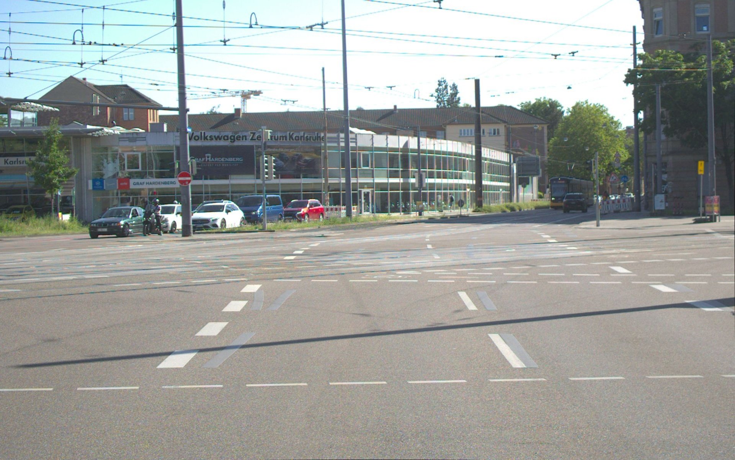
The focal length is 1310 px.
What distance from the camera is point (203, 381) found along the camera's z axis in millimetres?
11455

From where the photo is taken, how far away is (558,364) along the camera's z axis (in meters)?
12.8

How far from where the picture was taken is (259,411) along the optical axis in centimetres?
979

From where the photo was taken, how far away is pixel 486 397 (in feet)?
34.7

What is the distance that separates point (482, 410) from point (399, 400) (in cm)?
83

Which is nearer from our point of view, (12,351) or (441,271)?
(12,351)

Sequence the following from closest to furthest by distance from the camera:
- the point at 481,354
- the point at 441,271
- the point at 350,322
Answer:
1. the point at 481,354
2. the point at 350,322
3. the point at 441,271

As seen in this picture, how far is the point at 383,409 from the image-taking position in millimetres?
9929

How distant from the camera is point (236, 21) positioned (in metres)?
29.4

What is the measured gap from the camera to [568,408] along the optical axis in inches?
399

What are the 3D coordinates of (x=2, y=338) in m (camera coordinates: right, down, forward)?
(-4.11, 1.27, 14.88)

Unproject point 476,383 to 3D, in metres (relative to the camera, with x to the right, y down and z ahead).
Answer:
(0.96, 1.35, 11.29)

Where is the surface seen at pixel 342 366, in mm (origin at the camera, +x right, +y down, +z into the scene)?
(-219, 1331, 12452)

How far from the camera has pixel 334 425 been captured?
9211 millimetres

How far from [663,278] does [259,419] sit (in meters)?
15.8

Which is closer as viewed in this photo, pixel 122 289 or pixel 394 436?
pixel 394 436

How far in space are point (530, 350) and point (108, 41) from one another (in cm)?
2051

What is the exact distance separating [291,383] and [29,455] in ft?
11.5

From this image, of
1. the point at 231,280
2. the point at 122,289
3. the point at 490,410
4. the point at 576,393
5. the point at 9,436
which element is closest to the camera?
the point at 9,436

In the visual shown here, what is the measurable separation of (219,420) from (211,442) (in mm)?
704

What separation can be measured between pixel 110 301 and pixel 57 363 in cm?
680

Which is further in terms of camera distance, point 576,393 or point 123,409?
point 576,393

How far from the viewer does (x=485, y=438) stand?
28.5 ft
